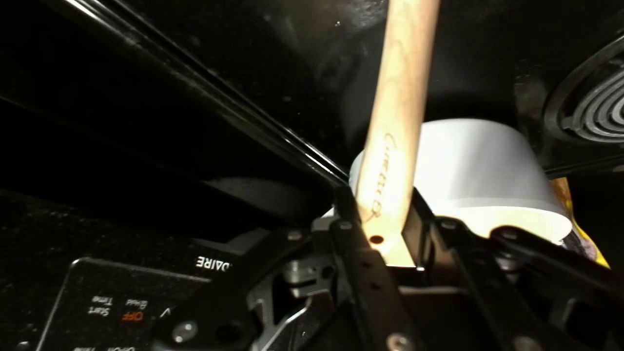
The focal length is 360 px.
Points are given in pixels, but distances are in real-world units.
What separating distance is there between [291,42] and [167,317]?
0.851ft

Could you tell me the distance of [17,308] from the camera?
0.184 meters

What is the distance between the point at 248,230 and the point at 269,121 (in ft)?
0.398

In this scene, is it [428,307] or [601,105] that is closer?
[428,307]

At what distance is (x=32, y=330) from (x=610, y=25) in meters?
0.448

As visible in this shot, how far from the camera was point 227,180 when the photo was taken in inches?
13.78

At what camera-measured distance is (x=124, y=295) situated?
0.230 m

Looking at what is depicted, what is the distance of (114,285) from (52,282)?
0.114ft

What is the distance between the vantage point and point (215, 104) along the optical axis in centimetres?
33.9

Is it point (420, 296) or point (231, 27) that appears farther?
point (231, 27)

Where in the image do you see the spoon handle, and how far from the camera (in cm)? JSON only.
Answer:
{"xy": [402, 87], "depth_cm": 14.3}

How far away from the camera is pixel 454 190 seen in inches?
12.89

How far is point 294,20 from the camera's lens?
0.278 m

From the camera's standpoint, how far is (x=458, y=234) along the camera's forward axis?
12.2 cm

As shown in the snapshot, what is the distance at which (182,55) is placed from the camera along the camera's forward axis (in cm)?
30.4

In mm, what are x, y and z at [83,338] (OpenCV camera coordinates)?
(-135, 95, 210)

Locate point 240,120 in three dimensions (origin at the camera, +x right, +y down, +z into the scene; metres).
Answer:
(-0.076, -0.057, 0.364)

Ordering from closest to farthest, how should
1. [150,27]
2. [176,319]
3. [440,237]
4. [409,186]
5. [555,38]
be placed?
1. [176,319]
2. [440,237]
3. [409,186]
4. [150,27]
5. [555,38]
